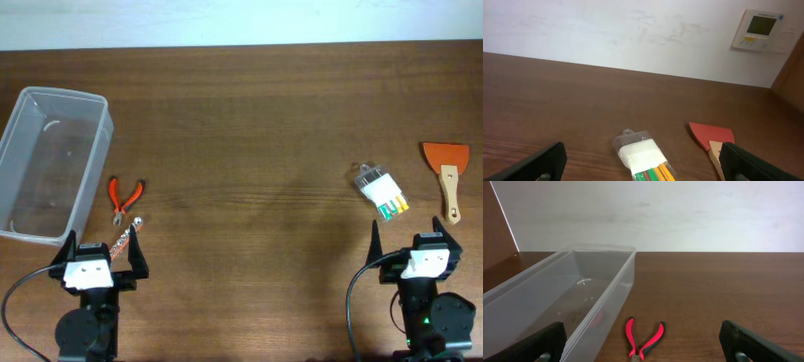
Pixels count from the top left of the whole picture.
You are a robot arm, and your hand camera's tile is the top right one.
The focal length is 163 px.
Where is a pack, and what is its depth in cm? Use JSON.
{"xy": [643, 157], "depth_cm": 25.6}
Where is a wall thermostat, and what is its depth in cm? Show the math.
Location: (762, 29)
Opposite edges: (738, 27), (778, 33)
Apparent size = √((778 − 738)² + (33 − 27)²) = 40 px
Actual size ≈ 14.4 cm
Distance = focal length × actual size ÷ apparent size = 163 × 14.4 ÷ 40 = 58.7 cm
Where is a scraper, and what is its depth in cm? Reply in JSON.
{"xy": [712, 137], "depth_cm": 34.6}
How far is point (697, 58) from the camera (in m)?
0.606
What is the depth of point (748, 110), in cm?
49.1
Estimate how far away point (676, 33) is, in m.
0.563
